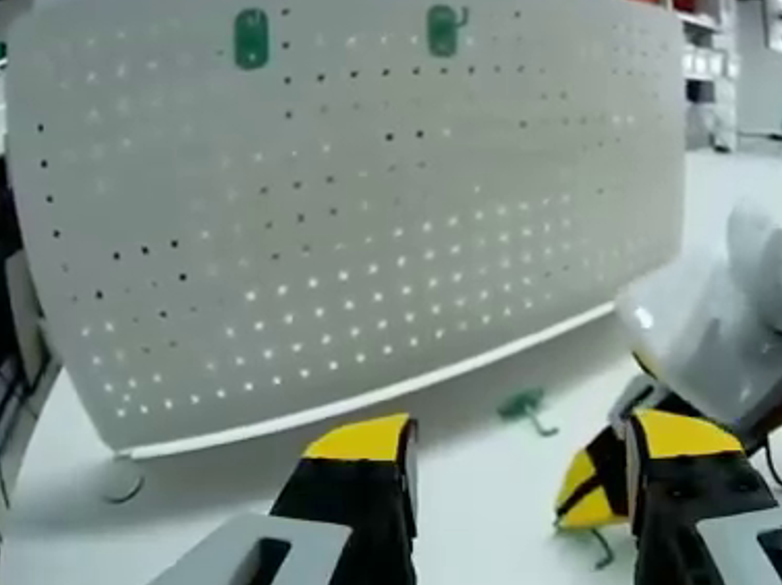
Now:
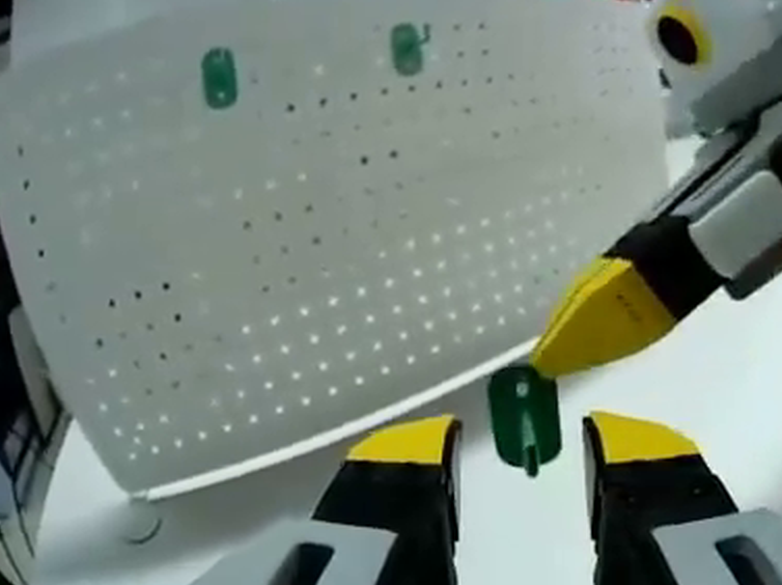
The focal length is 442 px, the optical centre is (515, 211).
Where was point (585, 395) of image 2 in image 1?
[586, 393]
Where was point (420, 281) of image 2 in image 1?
[432, 263]
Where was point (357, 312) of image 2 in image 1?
[366, 288]
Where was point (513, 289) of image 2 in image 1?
[523, 281]
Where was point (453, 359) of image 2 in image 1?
[456, 346]
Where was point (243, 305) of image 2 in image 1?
[251, 271]
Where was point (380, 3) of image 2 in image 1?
out of view
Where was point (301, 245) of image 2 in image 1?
[318, 215]
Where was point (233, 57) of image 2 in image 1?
[267, 19]
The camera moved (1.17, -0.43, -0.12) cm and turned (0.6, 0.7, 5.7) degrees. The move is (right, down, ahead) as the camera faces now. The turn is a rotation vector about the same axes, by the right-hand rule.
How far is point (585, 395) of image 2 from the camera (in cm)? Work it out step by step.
Match in image 1: (586, 393)
Lens distortion: too large to triangulate
Depth ≈ 36.8 cm
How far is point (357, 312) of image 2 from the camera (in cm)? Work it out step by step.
Match in image 1: (366, 288)
Lens distortion: too large to triangulate
Depth ≈ 34.4 cm
